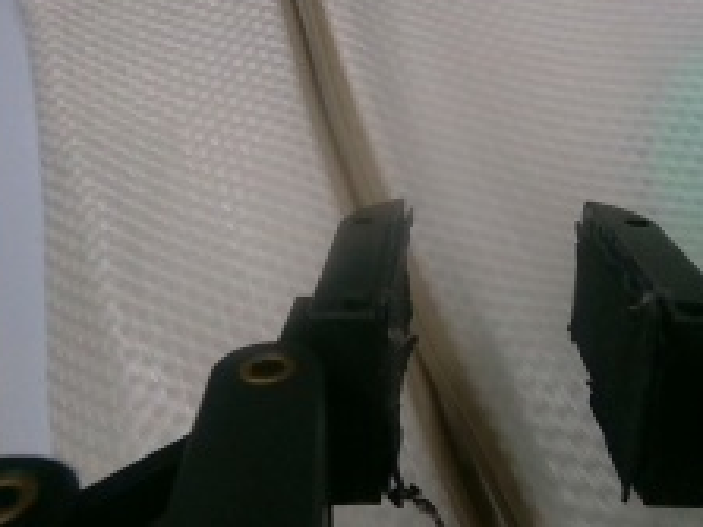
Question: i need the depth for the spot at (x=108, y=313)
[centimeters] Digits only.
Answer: 15.7

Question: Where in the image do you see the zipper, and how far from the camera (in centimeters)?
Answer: (x=338, y=153), 16.6 centimeters

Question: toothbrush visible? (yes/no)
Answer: No.

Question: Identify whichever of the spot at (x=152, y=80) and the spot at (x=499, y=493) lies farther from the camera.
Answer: spot at (x=152, y=80)

